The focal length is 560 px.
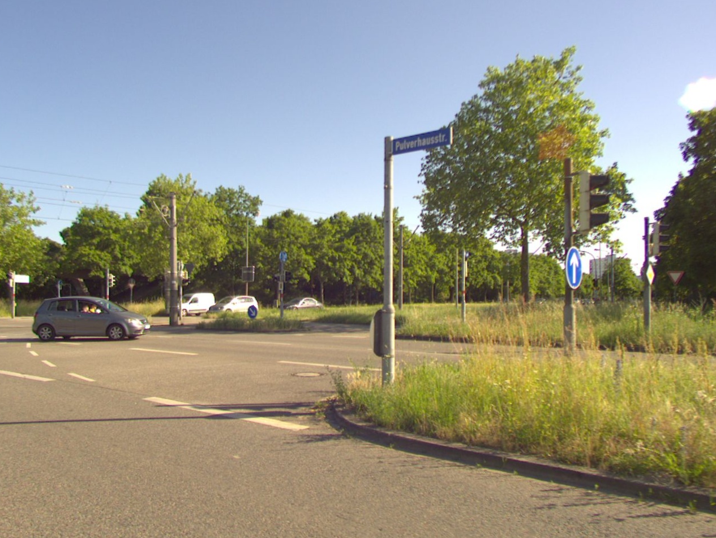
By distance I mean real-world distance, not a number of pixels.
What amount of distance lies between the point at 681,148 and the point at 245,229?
44931mm

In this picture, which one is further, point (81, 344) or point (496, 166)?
point (496, 166)

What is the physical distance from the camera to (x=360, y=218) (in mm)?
77542

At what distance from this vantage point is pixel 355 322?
31008mm

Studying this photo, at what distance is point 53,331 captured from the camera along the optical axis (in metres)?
19.0

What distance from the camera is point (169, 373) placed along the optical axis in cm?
1101

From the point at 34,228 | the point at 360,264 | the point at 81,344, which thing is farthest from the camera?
the point at 360,264

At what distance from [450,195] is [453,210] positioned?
3.16 meters

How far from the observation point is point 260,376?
10516 mm

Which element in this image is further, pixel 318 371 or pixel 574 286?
pixel 318 371

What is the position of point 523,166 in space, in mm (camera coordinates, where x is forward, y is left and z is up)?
(27429, -7593, 4588)

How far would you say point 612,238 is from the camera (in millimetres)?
27314

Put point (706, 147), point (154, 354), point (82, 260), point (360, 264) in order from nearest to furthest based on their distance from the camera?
point (154, 354), point (706, 147), point (82, 260), point (360, 264)

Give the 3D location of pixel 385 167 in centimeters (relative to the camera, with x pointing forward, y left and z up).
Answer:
(729, -32, 125)

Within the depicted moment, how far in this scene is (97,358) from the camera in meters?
14.0

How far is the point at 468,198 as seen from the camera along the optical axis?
27620mm

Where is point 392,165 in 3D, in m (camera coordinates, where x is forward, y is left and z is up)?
(7.34, -0.42, 1.28)

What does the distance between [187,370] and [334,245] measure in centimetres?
6056

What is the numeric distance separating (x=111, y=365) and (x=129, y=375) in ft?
7.48

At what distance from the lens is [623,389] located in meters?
5.32

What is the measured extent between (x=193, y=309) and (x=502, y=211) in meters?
23.6

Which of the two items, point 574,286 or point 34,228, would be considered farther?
point 34,228

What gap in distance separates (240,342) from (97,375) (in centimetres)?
846
